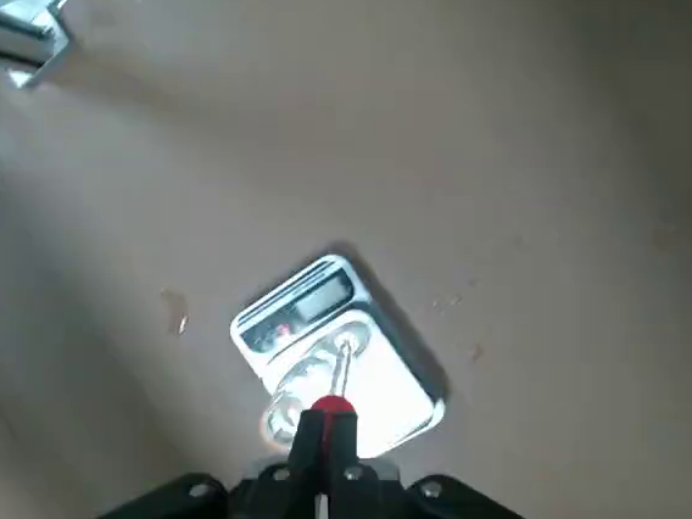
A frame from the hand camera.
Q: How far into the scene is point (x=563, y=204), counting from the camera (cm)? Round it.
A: Around 43cm.
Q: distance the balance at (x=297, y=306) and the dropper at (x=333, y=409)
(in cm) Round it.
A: Around 34cm.
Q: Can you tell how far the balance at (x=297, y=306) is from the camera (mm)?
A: It's 480mm away.
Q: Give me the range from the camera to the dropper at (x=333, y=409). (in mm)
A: Its depth is about 146mm.
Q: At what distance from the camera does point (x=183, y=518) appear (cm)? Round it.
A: Estimated at 9cm.
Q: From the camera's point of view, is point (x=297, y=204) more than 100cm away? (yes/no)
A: no
